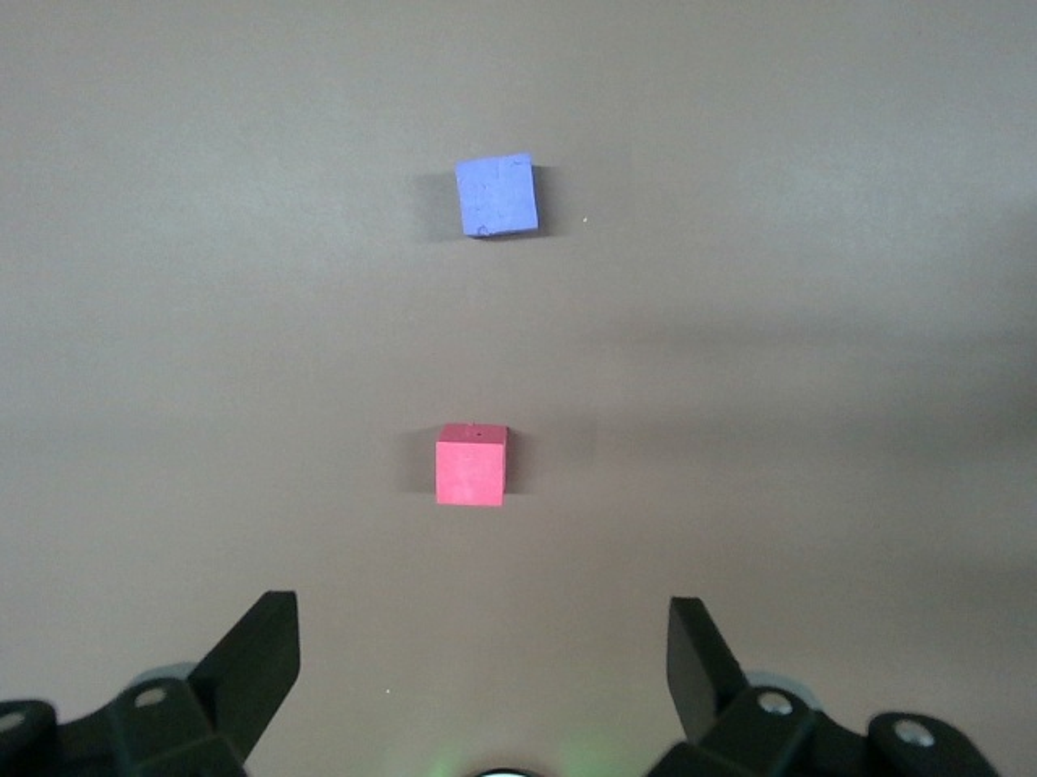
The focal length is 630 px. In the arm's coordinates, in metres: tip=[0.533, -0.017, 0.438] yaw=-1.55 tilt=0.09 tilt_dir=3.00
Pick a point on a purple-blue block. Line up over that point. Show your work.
Purple-blue block: at (495, 185)
Where the gripper would land: (519, 379)
Gap right in the image ≈ -0.014 m
Gap up in the image ≈ 0.169 m
Image right, in the arm's axes = (cos(yaw), sin(yaw)) = (cos(-1.55), sin(-1.55)) = (0.021, -1.000)
Image up, in the arm's axes = (-sin(yaw), cos(yaw)) = (1.000, 0.021)
Move = gap right * image right + gap up * image up = -0.014 * (0.021, -1.000) + 0.169 * (1.000, 0.021) = (0.169, 0.018) m
Goal = tip + move = (0.533, -0.017) + (0.169, 0.018) = (0.702, 0.001) m
Distance to move = sqrt(0.169^2 + 0.018^2) = 0.170 m
Lined up before the move (within 0.02 m)? 0.170 >= 0.02, so no
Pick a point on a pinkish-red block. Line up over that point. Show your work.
Pinkish-red block: at (470, 449)
Where the gripper would land: (519, 379)
Gap right in the image ≈ -0.043 m
Gap up in the image ≈ -0.053 m
Image right, in the arm's axes = (cos(yaw), sin(yaw)) = (cos(-1.55), sin(-1.55)) = (0.021, -1.000)
Image up, in the arm's axes = (-sin(yaw), cos(yaw)) = (1.000, 0.021)
Move = gap right * image right + gap up * image up = -0.043 * (0.021, -1.000) + (-0.053) * (1.000, 0.021) = (-0.054, 0.042) m
Goal = tip + move = (0.533, -0.017) + (-0.054, 0.042) = (0.479, 0.025) m
Distance to move = sqrt((-0.054)^2 + 0.042^2) = 0.068 m
Lined up before the move (within 0.02 m)? 0.068 >= 0.02, so no
